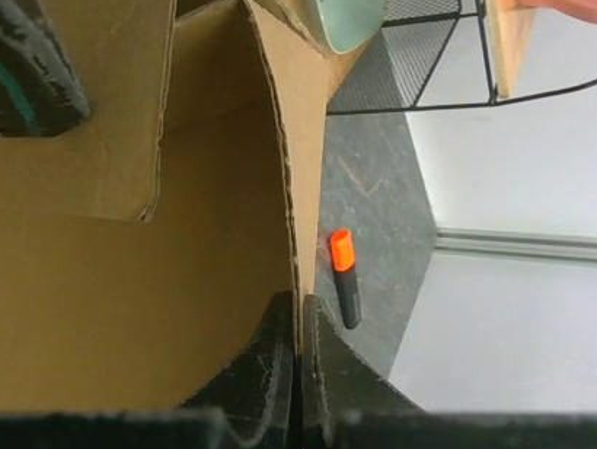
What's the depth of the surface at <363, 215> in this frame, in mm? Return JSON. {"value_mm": 603}
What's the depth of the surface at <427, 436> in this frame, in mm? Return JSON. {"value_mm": 32}
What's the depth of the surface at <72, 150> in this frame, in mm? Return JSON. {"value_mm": 117}
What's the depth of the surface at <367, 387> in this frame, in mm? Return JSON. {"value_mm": 87}
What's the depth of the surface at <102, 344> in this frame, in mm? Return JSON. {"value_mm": 207}
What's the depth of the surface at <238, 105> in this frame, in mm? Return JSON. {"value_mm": 166}
